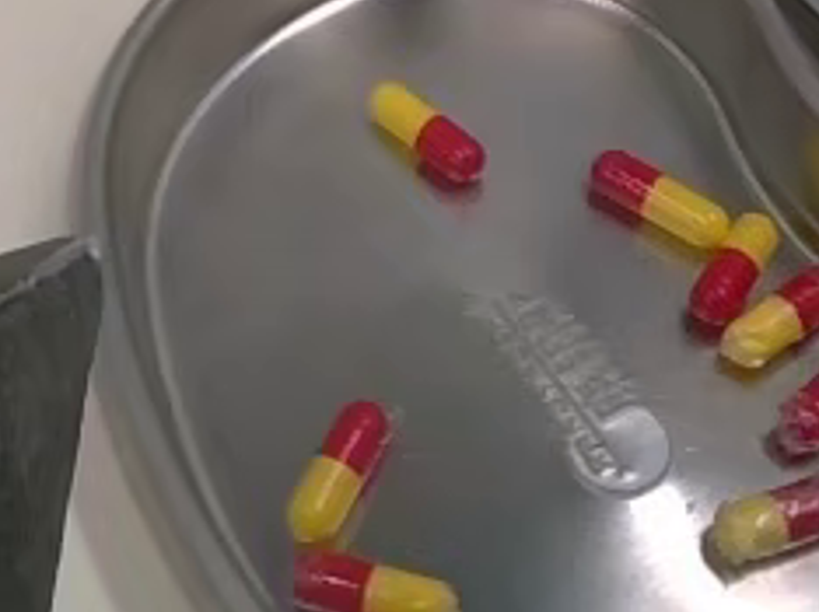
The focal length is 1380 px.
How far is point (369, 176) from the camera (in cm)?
20.9
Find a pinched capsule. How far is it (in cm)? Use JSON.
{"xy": [449, 159], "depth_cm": 20.9}
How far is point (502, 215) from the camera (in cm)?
20.6
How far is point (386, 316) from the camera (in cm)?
19.6
